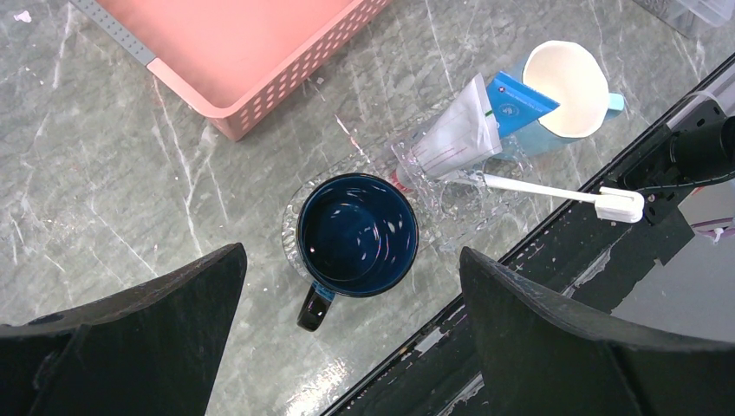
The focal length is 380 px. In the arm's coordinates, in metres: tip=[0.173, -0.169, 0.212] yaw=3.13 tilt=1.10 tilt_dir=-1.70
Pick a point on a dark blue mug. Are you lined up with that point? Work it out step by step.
Dark blue mug: at (355, 225)
Going straight down, the gripper lands at: (317, 267)
Gap right in the image ≈ 0.042 m
Gap up in the image ≈ 0.042 m
Image right, in the arm's axes = (cos(yaw), sin(yaw)) = (cos(3.13), sin(3.13)) = (-1.000, 0.012)
Image up, in the arm's axes = (-sin(yaw), cos(yaw)) = (-0.012, -1.000)
Move = gap right × image right + gap up × image up = 0.042 × (-1.000, 0.012) + 0.042 × (-0.012, -1.000) = (-0.043, -0.041) m
Target = tip + move = (0.173, -0.169) + (-0.043, -0.041) = (0.130, -0.210) m
Distance to move = √((-0.043)² + (-0.041)²) = 0.059 m
Lined up (within 0.02 m)? 0.059 ≥ 0.02, so no
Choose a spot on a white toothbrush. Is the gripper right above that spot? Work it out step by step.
White toothbrush: at (619, 204)
Going straight down, the gripper lands at: (317, 267)
Gap right in the image ≈ 0.198 m
Gap up in the image ≈ 0.045 m
Image right, in the arm's axes = (cos(yaw), sin(yaw)) = (cos(3.13), sin(3.13)) = (-1.000, 0.012)
Image up, in the arm's axes = (-sin(yaw), cos(yaw)) = (-0.012, -1.000)
Move = gap right × image right + gap up × image up = 0.198 × (-1.000, 0.012) + 0.045 × (-0.012, -1.000) = (-0.199, -0.043) m
Target = tip + move = (0.173, -0.169) + (-0.199, -0.043) = (-0.026, -0.212) m
Distance to move = √((-0.199)² + (-0.043)²) = 0.204 m
Lined up (within 0.02 m)? 0.204 ≥ 0.02, so no
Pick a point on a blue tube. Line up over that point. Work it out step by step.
Blue tube: at (519, 104)
Going straight down, the gripper lands at: (317, 267)
Gap right in the image ≈ 0.124 m
Gap up in the image ≈ 0.108 m
Image right, in the arm's axes = (cos(yaw), sin(yaw)) = (cos(3.13), sin(3.13)) = (-1.000, 0.012)
Image up, in the arm's axes = (-sin(yaw), cos(yaw)) = (-0.012, -1.000)
Move = gap right × image right + gap up × image up = 0.124 × (-1.000, 0.012) + 0.108 × (-0.012, -1.000) = (-0.125, -0.107) m
Target = tip + move = (0.173, -0.169) + (-0.125, -0.107) = (0.048, -0.276) m
Distance to move = √((-0.125)² + (-0.107)²) = 0.165 m
Already lined up (within 0.02 m)? 0.165 ≥ 0.02, so no
